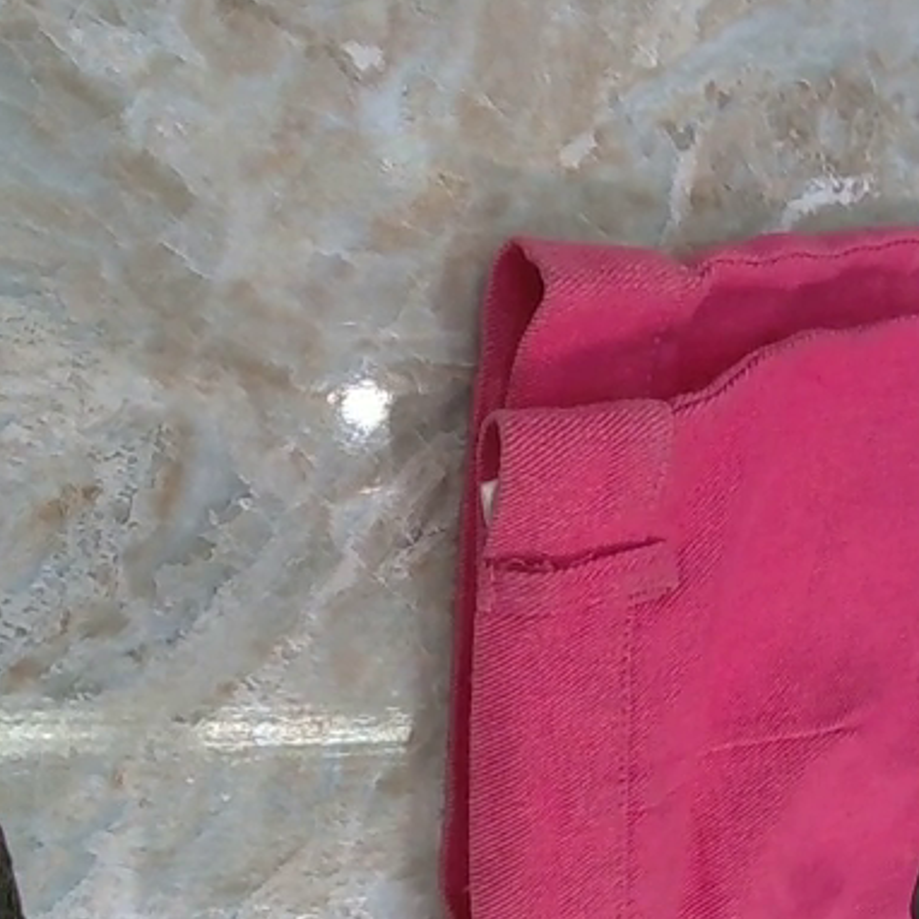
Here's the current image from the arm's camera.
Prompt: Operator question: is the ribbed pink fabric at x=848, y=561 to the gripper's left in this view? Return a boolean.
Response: false

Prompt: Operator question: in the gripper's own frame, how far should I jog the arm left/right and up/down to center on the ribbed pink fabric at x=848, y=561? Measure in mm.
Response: Right by 107 mm, down by 48 mm.

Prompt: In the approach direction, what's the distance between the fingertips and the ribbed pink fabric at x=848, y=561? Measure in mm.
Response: 162 mm.

